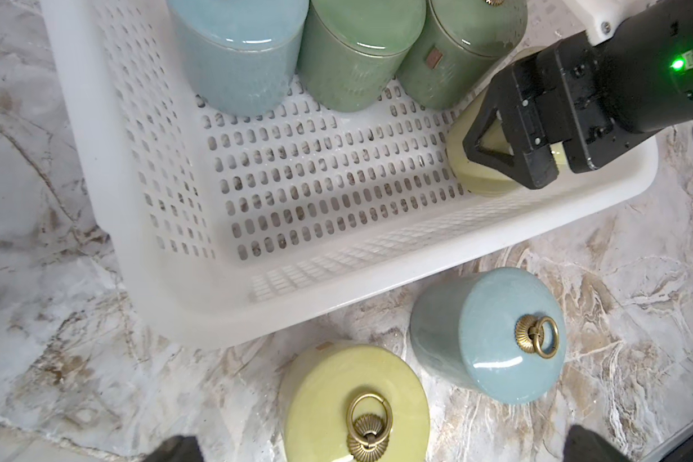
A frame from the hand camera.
In a left-to-right scan of the image, is the white basket at pixel (107, 132) met after or before the midpoint?
=> Before.
Sharing only one half of the picture, left or right, which half would mostly leave out the green canister at pixel (469, 32)?
=> Left.
